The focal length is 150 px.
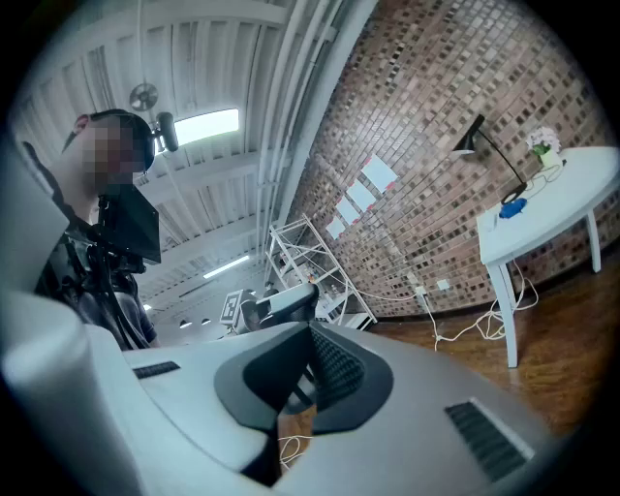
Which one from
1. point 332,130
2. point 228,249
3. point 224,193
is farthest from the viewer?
point 228,249

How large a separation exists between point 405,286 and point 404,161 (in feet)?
3.90

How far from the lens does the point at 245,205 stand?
267.3cm

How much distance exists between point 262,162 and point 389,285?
2.08m

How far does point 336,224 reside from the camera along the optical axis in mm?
1812

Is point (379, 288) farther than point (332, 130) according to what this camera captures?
Yes

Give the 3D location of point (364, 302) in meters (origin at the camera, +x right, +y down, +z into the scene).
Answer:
(0.817, 0.816, 1.963)

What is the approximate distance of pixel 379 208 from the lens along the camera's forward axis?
4.149ft

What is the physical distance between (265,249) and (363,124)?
3589mm

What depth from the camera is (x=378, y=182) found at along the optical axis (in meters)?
1.16

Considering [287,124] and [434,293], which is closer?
[434,293]

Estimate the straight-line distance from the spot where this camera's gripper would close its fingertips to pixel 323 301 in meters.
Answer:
2.00

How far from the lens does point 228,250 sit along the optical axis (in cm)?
339.3

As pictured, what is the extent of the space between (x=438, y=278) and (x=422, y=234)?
428mm

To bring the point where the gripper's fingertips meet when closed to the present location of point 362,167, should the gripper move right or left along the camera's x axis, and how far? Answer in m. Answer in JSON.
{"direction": "right", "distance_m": 0.510}

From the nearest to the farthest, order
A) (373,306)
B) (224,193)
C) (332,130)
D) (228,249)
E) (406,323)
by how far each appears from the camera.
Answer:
1. (332,130)
2. (406,323)
3. (373,306)
4. (224,193)
5. (228,249)

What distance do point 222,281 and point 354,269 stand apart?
3870 mm

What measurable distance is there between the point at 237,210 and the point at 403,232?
107.92 inches

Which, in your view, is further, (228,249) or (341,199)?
(228,249)

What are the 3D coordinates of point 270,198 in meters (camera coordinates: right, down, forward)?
(-0.618, -0.798, 2.305)

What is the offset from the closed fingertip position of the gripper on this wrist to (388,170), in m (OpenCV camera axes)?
(0.672, -0.676, 0.931)

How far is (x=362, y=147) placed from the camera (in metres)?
1.11

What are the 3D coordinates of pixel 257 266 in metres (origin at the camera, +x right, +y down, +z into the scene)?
(-1.639, 0.658, 4.526)

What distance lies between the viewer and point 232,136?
138.5 cm

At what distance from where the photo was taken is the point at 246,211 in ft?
9.31

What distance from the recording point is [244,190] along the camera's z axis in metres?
2.30

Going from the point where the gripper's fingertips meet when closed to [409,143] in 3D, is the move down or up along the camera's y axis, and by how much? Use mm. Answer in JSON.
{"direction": "up", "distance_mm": 806}
